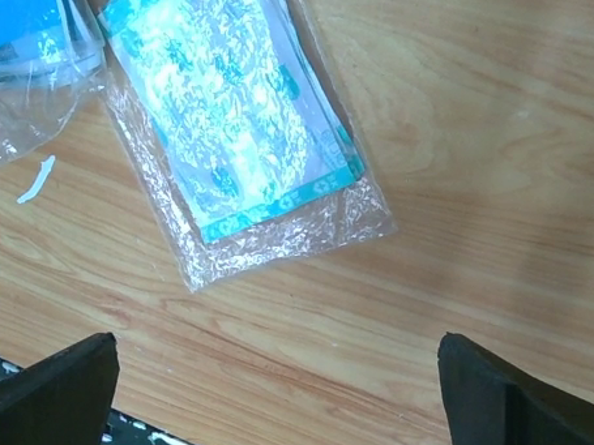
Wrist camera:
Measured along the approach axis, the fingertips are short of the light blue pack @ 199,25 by 96 mm.
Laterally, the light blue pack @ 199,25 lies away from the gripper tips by 27 mm left.
